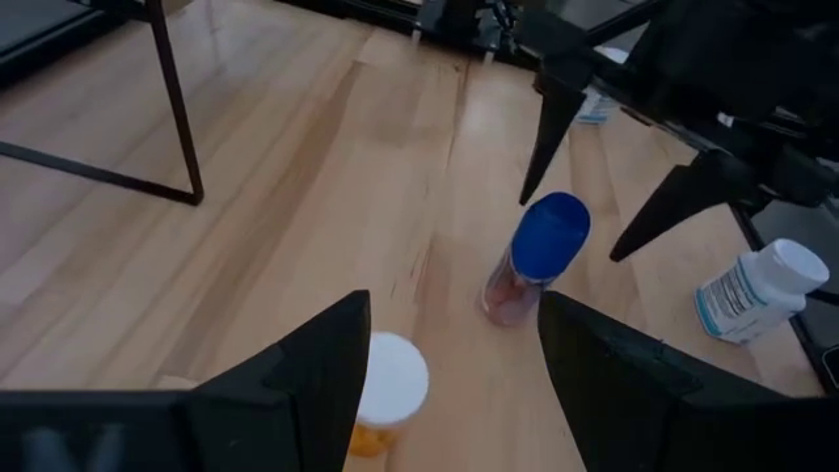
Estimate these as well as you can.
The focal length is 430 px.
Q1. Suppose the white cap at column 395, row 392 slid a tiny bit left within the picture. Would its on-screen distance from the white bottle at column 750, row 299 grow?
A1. yes

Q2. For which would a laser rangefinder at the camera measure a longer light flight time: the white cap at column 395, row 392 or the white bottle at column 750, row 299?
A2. the white bottle

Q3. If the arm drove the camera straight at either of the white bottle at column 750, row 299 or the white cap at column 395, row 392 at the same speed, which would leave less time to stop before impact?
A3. the white cap

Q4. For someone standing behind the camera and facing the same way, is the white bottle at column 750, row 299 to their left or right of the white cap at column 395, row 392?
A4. right

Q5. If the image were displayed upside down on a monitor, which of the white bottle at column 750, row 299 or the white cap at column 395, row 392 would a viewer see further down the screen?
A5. the white bottle

